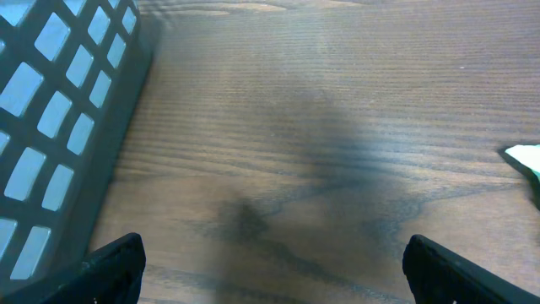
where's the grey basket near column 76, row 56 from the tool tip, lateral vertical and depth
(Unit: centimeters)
left 11.7 cm, up 5.2 cm, forward 10.1 cm
